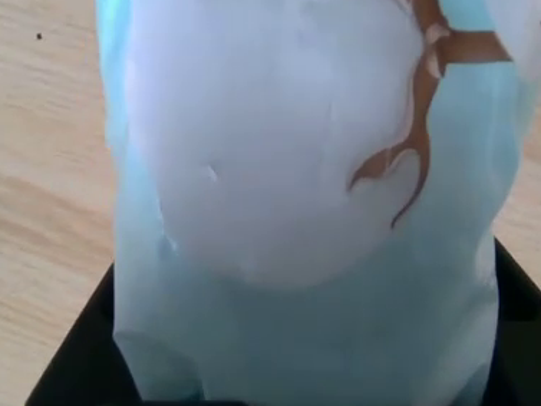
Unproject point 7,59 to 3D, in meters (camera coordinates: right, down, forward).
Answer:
(-0.119, -0.065, 0.211)

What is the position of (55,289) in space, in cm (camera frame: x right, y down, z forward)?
(-9.9, 4.0, 21.5)

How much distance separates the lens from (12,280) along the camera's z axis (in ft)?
0.710

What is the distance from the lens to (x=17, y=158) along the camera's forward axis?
0.213 m

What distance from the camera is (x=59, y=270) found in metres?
0.215

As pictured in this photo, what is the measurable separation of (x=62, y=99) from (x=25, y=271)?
8.1cm

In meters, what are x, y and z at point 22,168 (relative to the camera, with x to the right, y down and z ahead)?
(-0.113, -0.016, 0.213)

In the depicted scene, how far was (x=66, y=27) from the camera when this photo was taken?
20.8 cm

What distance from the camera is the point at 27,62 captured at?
0.210 m

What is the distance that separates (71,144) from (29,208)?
0.117 ft

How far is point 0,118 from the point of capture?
0.213m

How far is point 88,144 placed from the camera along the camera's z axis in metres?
0.210

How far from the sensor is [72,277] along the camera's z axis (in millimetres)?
214

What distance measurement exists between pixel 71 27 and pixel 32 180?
0.071 meters

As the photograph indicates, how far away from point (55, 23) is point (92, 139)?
0.180ft

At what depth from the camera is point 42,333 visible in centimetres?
21.7
